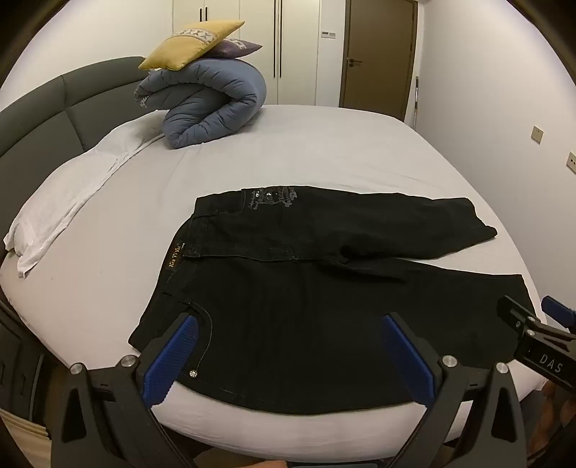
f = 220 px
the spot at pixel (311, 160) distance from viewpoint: 66.9 centimetres
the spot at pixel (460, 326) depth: 28.3 centimetres
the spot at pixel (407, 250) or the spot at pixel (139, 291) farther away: the spot at pixel (407, 250)
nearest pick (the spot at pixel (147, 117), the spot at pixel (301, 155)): the spot at pixel (301, 155)
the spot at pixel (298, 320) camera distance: 29.6 centimetres
